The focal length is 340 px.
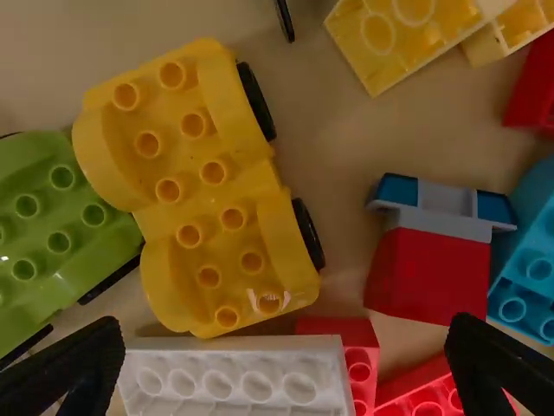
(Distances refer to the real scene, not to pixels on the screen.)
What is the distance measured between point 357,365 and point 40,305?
0.12 meters

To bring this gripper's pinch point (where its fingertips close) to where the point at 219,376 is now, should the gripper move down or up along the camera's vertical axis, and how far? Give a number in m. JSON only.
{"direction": "down", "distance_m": 0.030}

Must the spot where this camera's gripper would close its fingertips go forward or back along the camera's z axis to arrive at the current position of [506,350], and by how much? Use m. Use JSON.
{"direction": "back", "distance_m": 0.024}

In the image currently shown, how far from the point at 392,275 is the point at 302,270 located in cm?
3.2

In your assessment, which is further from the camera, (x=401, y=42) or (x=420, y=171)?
(x=420, y=171)

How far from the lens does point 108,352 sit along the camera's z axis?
87 millimetres

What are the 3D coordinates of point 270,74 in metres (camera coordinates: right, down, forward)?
(-0.005, -0.052, 0.128)

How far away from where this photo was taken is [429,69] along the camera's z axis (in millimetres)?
124

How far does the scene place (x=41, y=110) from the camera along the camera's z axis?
13.5 centimetres

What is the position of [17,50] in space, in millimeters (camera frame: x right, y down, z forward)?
(-104, -63, 131)

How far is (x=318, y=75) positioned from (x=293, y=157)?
3.2 cm

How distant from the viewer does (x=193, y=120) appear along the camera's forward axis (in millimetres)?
108

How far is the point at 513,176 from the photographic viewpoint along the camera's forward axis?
13.1 centimetres

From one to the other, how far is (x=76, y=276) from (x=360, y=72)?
0.12 metres

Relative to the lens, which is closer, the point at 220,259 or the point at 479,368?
the point at 479,368

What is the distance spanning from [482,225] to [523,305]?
31mm

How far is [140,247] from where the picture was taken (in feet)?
0.41

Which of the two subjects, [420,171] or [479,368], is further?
[420,171]

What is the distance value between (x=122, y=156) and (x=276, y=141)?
0.06 m

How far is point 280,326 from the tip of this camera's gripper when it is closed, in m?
0.06

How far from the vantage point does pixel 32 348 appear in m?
0.16

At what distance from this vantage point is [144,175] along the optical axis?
4.41 inches

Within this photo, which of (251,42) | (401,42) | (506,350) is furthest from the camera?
(251,42)

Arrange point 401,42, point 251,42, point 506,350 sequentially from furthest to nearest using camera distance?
point 251,42 > point 401,42 > point 506,350

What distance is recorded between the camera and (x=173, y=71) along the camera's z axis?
106 mm

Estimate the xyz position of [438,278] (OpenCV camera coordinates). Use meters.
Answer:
(0.052, 0.023, 0.114)

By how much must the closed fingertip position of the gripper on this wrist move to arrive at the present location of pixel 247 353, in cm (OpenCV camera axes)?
(-1.4, 1.7, 2.9)
